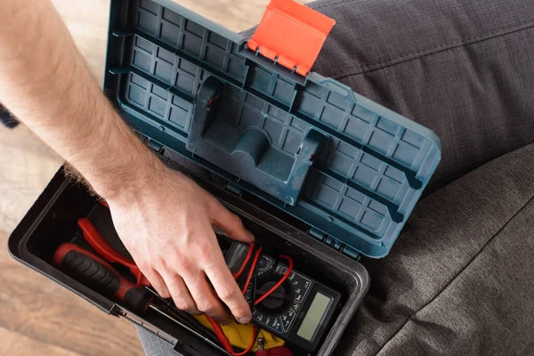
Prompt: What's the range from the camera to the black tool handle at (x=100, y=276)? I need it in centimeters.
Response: about 91.7 cm

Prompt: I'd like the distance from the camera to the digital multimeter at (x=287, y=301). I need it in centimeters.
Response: about 91.7 cm

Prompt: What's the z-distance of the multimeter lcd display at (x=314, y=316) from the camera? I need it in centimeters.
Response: about 90.7 cm

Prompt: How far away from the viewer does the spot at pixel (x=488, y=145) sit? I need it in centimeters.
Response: about 97.9 cm

